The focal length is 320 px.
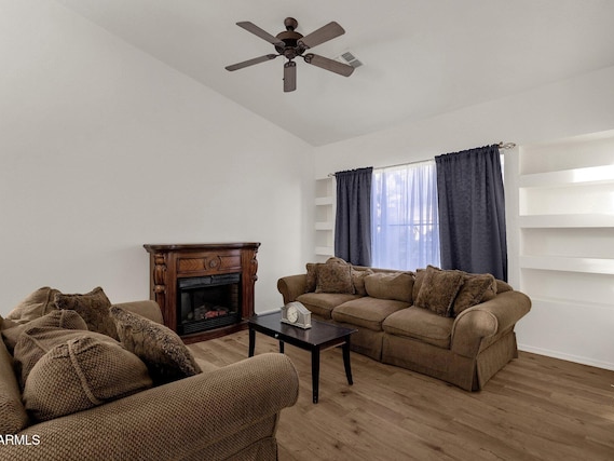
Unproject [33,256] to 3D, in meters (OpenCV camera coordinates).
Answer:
(-2.72, 0.26, 3.23)

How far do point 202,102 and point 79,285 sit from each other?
8.97 ft

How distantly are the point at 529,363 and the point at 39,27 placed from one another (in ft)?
19.5

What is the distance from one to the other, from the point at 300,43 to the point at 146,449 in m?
2.76

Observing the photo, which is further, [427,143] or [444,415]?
[427,143]

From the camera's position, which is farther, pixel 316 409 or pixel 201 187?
pixel 201 187

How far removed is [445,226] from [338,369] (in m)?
2.22

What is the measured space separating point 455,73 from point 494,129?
0.82 m

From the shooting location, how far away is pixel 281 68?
3.81m

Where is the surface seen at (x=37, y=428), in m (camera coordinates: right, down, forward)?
(-0.76, 0.55, 0.91)

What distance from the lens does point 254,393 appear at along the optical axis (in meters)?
1.33

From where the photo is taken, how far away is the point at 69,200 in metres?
3.44

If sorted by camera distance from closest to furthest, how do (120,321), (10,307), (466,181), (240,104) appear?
(120,321) → (10,307) → (466,181) → (240,104)

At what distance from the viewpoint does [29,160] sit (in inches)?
127

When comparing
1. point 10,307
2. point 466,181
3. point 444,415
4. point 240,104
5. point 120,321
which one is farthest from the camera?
point 240,104

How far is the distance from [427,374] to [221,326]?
259cm

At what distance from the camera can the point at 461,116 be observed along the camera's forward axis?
3.97m

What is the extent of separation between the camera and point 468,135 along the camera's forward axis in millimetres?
3911

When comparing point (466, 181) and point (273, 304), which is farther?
point (273, 304)

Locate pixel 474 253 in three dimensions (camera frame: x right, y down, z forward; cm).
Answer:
(194, 26, 375)

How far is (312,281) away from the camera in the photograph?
4.48 meters

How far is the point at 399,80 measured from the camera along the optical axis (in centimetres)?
364

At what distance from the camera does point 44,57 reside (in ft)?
10.9
